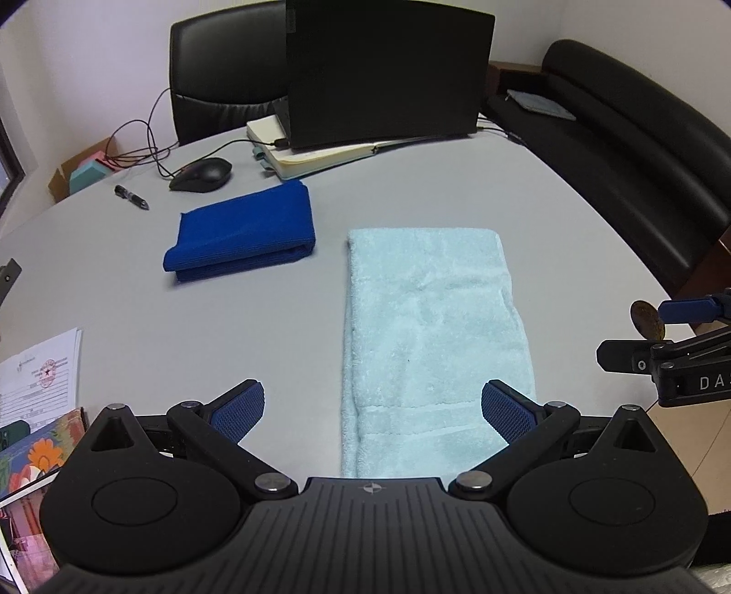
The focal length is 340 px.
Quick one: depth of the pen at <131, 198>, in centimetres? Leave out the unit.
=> 42.6
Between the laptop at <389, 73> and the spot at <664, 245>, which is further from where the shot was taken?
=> spot at <664, 245>
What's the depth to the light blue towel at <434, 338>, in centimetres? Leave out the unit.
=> 28.0
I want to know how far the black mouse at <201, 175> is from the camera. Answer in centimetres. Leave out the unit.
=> 42.2
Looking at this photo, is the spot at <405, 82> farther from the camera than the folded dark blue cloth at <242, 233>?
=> Yes
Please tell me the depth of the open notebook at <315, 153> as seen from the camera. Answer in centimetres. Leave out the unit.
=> 44.0
